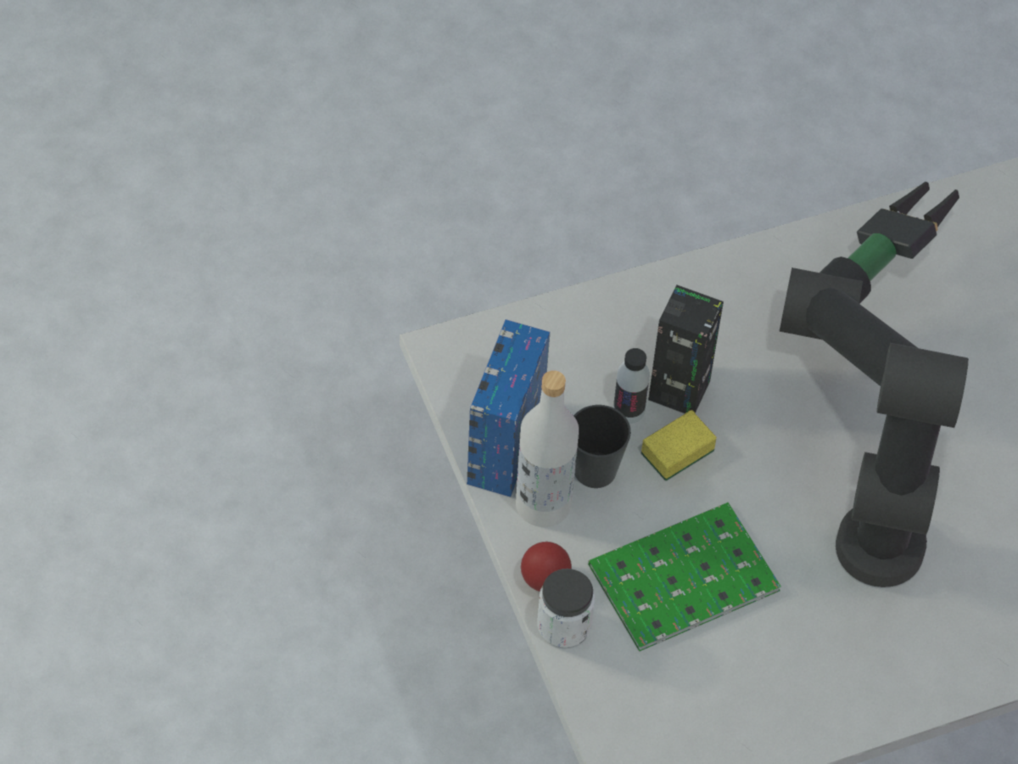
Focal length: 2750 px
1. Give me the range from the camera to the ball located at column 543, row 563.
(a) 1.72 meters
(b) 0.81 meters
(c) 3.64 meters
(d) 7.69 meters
c
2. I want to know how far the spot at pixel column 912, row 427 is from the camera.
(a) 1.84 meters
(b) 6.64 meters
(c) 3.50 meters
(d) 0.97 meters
c
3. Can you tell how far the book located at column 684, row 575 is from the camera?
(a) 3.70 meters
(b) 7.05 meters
a
